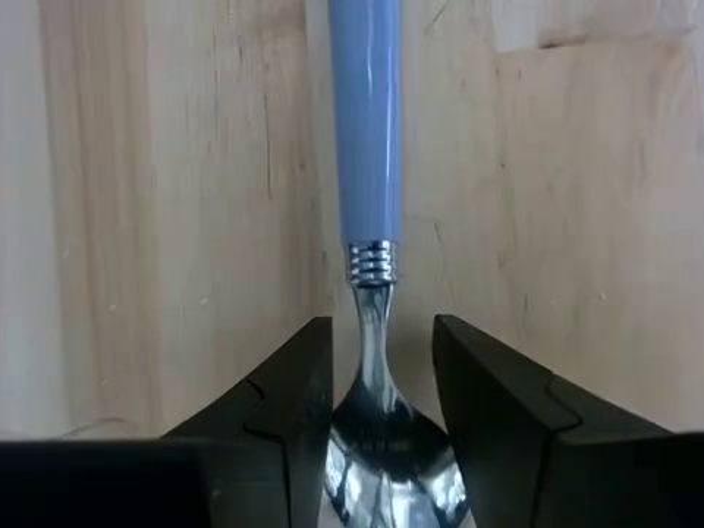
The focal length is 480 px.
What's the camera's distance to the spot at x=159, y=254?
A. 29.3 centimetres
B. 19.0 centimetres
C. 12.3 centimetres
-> C. 12.3 centimetres
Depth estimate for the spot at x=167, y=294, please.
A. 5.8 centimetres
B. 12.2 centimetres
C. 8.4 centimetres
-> B. 12.2 centimetres
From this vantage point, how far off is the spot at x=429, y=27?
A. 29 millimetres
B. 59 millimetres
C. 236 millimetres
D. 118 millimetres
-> D. 118 millimetres
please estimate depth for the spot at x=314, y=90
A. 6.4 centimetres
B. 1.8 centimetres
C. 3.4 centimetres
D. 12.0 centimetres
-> D. 12.0 centimetres
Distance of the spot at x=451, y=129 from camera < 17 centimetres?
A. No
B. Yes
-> B. Yes
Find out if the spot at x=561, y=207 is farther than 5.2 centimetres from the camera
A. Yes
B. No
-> A. Yes
